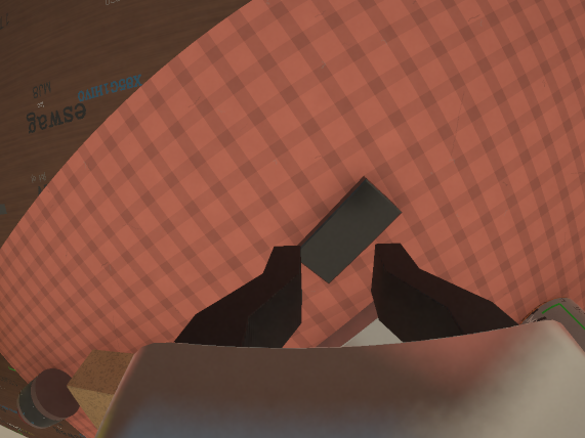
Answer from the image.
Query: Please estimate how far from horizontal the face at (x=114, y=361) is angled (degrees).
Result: 90
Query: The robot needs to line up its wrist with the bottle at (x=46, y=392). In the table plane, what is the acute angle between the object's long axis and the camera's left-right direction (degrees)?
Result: 38
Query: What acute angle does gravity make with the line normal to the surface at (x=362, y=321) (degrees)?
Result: 90
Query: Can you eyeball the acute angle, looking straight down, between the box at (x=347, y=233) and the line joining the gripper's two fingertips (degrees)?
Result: 48
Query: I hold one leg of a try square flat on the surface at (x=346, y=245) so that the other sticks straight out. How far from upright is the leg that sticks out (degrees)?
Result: 0
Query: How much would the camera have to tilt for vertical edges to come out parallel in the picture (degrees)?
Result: 70
